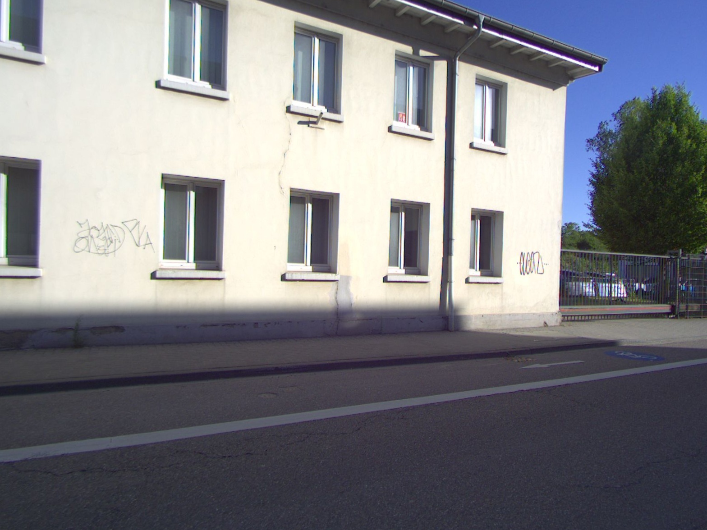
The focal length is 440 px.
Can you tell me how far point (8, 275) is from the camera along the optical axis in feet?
21.0

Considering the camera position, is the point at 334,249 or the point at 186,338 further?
the point at 334,249

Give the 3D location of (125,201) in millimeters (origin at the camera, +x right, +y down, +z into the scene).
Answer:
(-3630, -966, 7106)

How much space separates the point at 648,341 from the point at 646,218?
972cm

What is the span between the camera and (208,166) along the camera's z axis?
7.66 meters

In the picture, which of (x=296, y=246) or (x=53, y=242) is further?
(x=296, y=246)

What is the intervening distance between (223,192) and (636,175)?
14938 millimetres

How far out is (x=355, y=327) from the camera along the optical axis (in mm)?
8936

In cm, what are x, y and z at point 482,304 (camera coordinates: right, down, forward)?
(308, 92, 1058)

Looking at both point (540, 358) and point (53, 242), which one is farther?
point (540, 358)

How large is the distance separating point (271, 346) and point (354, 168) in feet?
12.3

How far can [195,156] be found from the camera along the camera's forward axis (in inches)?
298

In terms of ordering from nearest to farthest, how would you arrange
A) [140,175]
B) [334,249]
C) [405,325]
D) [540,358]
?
[140,175] < [540,358] < [334,249] < [405,325]

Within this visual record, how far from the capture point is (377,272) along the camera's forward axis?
30.4 feet

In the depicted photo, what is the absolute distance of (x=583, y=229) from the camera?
17.4 meters

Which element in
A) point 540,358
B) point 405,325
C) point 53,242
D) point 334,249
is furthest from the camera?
point 405,325

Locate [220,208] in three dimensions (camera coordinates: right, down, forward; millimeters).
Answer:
(-2316, -942, 7765)

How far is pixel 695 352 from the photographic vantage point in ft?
28.4

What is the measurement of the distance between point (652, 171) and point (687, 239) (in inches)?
112

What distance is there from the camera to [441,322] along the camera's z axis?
9930mm

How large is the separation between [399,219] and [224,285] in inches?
161

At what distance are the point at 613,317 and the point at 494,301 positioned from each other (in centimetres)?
578

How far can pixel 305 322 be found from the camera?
8447 mm
